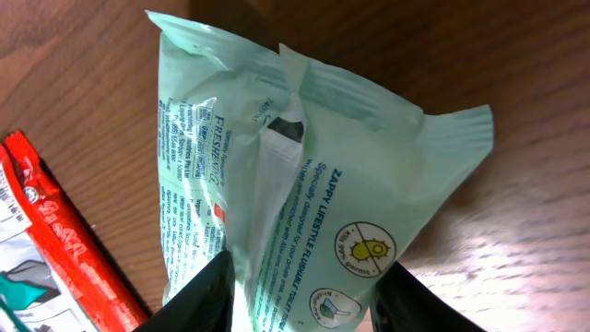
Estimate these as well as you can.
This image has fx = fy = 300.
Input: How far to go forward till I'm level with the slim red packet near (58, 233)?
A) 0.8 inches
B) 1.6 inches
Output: B) 1.6 inches
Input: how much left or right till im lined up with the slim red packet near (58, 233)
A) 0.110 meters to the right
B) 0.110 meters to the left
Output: B) 0.110 meters to the left
